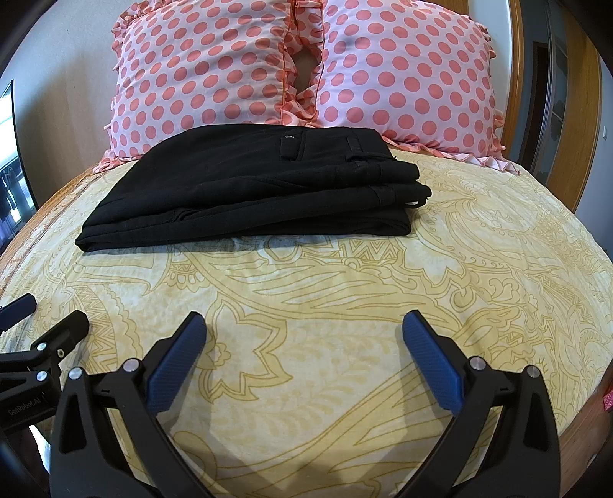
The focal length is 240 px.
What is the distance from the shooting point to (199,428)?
0.069m

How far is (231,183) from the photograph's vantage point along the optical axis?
15.2 cm

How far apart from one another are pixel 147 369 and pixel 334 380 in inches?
2.94

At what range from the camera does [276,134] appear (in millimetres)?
275

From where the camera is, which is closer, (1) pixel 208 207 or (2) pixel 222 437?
(2) pixel 222 437

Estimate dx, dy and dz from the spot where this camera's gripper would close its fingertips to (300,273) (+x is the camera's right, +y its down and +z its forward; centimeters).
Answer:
(-0.4, -2.3, 0.8)

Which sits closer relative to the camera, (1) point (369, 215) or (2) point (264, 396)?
(2) point (264, 396)

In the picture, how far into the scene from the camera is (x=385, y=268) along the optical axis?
13.9 centimetres

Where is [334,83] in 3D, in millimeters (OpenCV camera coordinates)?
(50, -295, 338)

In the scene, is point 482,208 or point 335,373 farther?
point 482,208

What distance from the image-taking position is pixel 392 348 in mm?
99

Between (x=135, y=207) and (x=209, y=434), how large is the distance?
0.559 ft

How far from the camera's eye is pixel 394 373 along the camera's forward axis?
0.089 meters

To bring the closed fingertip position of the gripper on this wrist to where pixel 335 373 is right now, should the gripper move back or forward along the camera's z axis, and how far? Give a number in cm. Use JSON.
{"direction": "back", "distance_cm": 3.8}

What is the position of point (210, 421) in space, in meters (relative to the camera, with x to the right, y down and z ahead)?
(-0.040, 0.071, 0.072)

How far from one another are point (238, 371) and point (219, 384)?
0.42 inches

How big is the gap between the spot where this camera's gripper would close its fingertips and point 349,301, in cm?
2.5

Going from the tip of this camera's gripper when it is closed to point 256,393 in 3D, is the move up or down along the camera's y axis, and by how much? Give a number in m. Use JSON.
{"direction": "down", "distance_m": 0.024}

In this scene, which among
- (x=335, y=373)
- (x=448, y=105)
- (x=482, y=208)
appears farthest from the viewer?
(x=448, y=105)

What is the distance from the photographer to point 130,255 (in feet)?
0.494

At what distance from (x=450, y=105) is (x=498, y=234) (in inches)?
10.90

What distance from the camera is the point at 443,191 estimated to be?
22.6 centimetres

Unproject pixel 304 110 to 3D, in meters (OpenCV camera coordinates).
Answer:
(-0.003, -0.264, 0.391)

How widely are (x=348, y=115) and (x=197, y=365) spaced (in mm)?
395

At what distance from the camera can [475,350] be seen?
90 mm

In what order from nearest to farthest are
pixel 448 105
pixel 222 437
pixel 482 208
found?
pixel 222 437 < pixel 482 208 < pixel 448 105

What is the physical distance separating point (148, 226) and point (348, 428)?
6.96 inches
